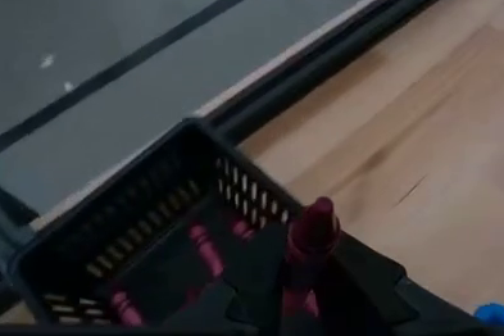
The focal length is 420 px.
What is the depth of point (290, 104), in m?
0.272
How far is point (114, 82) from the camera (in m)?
1.211
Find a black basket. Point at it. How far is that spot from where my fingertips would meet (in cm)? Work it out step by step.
Where the fingertips would meet: pixel (305, 244), depth ≈ 11.0 cm
Black basket: pixel (108, 249), depth ≈ 22.4 cm
Ahead = object depth - fingertip depth = 22.4 - 11.0 = 11.4 cm
Right of the fingertips ≈ -9.6 cm
Down from the fingertips ≈ 2.3 cm
Total distance = √(ahead² + right² + down²) = √(11.4² + (-9.6)² + 2.3²) = 15.1 cm
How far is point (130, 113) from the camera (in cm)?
115.0
